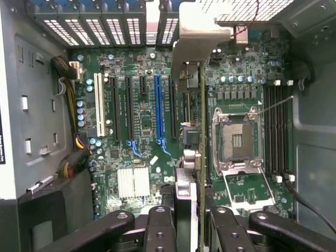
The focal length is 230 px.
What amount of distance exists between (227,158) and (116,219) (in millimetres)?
268

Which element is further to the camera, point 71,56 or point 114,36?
point 71,56

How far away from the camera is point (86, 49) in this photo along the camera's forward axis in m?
0.320

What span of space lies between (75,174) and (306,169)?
0.319 metres

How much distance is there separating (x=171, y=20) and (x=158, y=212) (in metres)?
0.202

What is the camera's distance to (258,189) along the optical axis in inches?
13.83

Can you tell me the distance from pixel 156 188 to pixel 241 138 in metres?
0.146

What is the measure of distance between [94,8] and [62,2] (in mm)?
27

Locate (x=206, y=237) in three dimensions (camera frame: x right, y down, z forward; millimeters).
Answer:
(19, 55, 112)

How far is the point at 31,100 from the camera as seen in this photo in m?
0.214

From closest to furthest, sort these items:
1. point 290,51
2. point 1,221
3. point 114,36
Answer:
point 1,221 < point 114,36 < point 290,51

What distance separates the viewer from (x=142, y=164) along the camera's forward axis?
331 mm

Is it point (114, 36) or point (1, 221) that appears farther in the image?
point (114, 36)

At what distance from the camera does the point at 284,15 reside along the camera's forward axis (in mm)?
277

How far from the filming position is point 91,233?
0.087m

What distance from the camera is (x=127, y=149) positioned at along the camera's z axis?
329 millimetres

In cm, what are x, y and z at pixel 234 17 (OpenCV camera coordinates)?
(8.5, -13.9, 28.6)

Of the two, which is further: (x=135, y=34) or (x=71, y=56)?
(x=71, y=56)

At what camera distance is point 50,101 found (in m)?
0.258

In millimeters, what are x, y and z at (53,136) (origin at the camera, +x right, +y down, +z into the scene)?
(-130, 12, 259)

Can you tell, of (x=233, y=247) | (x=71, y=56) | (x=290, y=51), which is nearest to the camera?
(x=233, y=247)

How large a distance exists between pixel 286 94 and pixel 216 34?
294 mm

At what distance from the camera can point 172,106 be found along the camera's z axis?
33.1 cm
